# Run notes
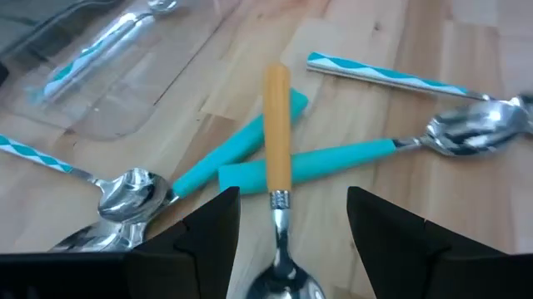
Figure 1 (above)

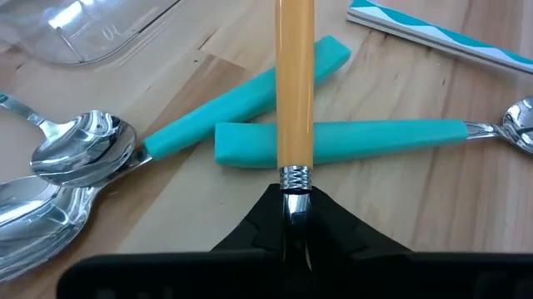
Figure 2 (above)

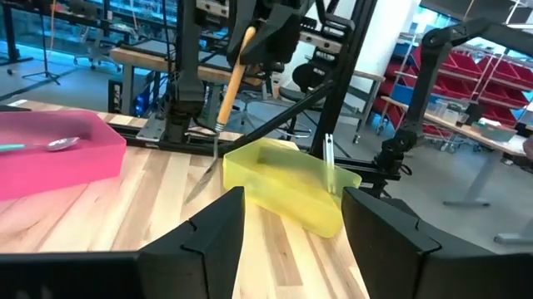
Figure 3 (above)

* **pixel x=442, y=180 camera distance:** 347 centimeters
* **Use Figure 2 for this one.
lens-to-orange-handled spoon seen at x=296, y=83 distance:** 10 centimeters
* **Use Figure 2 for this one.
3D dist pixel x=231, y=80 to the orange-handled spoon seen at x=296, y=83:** 4 centimeters
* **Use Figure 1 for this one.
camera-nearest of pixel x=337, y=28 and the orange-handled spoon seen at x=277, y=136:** the orange-handled spoon seen at x=277, y=136
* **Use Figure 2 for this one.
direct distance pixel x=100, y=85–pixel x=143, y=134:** 4 centimeters
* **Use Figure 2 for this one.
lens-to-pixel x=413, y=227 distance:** 10 centimeters
